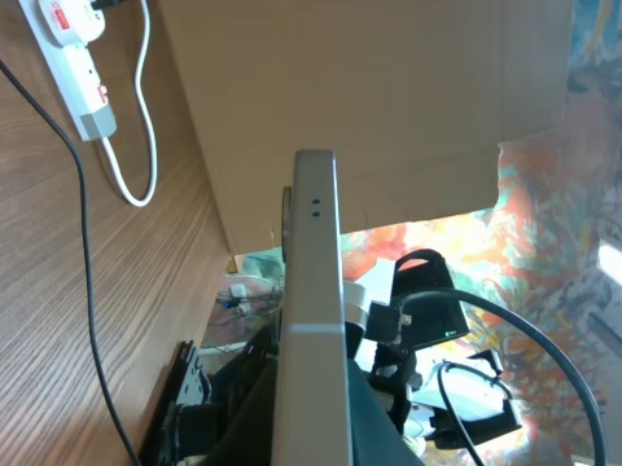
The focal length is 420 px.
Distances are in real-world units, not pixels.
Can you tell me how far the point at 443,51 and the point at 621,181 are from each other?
2.399 metres

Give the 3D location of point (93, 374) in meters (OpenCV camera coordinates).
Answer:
(-0.224, 0.147, 0.431)

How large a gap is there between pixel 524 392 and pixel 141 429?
3426 mm

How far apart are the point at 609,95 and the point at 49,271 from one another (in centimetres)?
289.6

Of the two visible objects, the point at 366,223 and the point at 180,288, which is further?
the point at 366,223

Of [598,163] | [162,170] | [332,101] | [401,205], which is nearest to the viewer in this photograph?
[162,170]

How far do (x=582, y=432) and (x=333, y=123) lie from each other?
12.500 ft

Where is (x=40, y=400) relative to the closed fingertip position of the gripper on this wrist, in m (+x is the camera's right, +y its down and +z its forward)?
(-0.229, 0.109, 0.258)

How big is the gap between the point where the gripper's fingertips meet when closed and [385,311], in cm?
11.9

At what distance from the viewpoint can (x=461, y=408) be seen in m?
0.440

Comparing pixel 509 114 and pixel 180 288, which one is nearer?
pixel 180 288

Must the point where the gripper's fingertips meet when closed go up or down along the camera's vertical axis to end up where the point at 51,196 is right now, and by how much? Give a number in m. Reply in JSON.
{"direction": "up", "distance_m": 0.070}

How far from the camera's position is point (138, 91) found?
2.073 ft

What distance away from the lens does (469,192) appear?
3.177 feet

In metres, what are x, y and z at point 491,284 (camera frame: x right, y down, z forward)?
(1.245, 0.353, 2.883)

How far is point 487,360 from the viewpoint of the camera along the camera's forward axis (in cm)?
49.6

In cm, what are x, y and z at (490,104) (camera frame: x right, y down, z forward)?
(37.4, -26.9, 87.2)

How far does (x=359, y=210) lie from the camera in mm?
975

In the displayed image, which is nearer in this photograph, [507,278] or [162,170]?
[162,170]

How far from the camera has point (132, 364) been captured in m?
0.506

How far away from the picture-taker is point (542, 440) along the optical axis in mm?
3420

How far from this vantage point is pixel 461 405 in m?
0.436

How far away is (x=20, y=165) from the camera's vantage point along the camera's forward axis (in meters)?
0.373

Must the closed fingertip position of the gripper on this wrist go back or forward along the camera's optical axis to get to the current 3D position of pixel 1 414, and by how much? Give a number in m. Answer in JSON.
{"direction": "forward", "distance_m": 0.219}

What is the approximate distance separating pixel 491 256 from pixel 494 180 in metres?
2.007

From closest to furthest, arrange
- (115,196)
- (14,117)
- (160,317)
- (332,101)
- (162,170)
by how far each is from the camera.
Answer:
(14,117), (115,196), (160,317), (162,170), (332,101)

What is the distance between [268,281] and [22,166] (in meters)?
2.215
